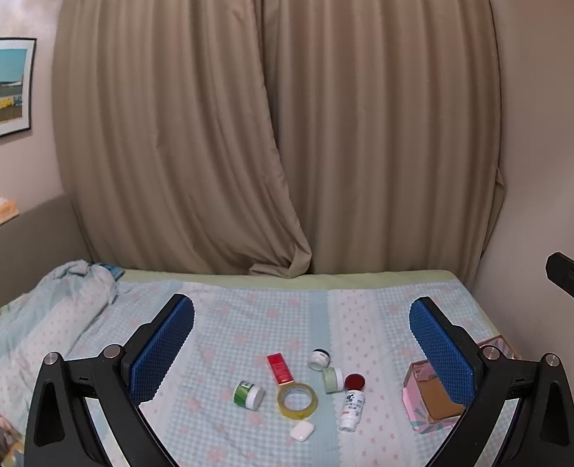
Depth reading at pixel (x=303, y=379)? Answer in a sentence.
In this image, the depth of pixel (x=303, y=379) is roughly 24.7 inches.

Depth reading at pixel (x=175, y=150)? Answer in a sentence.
In this image, the depth of pixel (x=175, y=150) is roughly 36.9 inches.

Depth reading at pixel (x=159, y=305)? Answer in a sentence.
In this image, the depth of pixel (x=159, y=305) is roughly 36.8 inches.

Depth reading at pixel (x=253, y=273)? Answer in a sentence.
In this image, the depth of pixel (x=253, y=273) is roughly 45.1 inches.

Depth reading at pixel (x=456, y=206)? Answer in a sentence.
In this image, the depth of pixel (x=456, y=206) is roughly 34.4 inches.

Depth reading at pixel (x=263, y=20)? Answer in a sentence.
In this image, the depth of pixel (x=263, y=20) is roughly 27.3 inches.

